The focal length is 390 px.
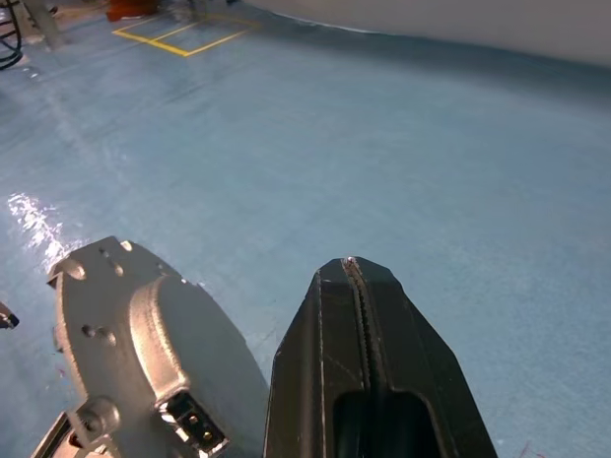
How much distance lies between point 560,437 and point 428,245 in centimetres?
15.2

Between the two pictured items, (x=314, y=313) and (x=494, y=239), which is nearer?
(x=314, y=313)

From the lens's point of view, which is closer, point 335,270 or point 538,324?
point 335,270

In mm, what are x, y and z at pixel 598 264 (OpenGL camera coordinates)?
(214, -26, -282)

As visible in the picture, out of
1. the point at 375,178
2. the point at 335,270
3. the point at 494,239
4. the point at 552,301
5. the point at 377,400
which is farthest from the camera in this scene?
the point at 375,178

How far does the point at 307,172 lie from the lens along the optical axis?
41.1cm

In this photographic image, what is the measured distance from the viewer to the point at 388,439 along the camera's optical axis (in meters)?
0.062

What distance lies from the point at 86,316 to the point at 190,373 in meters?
0.033

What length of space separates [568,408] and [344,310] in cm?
22.1

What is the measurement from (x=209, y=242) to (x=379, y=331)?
1.019 feet

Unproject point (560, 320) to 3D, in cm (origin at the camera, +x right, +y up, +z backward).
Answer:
(16.8, -6.1, -25.5)

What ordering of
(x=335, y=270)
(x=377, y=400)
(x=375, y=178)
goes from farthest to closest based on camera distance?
(x=375, y=178), (x=335, y=270), (x=377, y=400)

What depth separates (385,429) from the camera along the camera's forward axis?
2.44 inches

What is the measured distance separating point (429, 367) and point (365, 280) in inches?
0.83

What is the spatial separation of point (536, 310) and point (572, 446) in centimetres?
8.5

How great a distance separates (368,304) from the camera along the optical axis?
2.87 inches

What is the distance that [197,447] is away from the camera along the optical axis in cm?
9.6

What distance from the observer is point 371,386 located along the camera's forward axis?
0.198 ft

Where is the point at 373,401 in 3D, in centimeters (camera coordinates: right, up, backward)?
(1.1, -2.7, -6.1)

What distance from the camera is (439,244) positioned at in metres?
0.317

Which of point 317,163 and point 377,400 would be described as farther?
point 317,163

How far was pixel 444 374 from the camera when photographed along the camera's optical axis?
6.5 cm

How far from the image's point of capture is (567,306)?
0.858ft
